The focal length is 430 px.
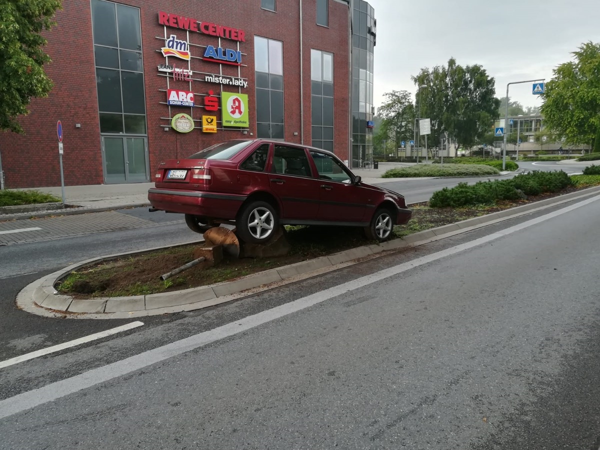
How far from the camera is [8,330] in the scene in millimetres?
4281

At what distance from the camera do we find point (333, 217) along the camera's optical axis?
6875 millimetres

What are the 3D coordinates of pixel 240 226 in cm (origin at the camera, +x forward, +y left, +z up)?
(574, 80, -2)

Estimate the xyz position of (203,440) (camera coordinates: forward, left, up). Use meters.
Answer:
(2.53, 0.57, -1.28)

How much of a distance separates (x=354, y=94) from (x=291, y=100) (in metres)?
9.74

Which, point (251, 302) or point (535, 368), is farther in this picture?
point (251, 302)

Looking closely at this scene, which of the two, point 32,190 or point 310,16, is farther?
point 310,16

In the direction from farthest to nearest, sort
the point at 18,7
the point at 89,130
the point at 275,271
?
the point at 89,130 → the point at 18,7 → the point at 275,271

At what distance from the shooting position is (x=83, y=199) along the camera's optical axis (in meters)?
16.8

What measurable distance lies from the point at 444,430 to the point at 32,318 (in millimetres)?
4235

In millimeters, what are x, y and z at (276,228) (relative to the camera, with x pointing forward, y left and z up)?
(6074, 337, -46)

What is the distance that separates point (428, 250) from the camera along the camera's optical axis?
764 centimetres

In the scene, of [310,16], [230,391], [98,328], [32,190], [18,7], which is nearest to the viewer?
[230,391]

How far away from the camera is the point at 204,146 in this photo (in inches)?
1064

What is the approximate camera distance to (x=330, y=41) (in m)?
33.9

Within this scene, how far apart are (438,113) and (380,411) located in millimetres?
71931

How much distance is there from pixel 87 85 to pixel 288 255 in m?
20.4

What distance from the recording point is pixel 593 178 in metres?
22.2

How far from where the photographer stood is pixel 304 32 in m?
31.9

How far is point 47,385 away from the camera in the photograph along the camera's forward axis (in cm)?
317

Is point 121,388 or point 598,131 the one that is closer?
point 121,388

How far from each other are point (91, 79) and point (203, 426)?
78.1ft

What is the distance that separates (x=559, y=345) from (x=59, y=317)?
4928 millimetres
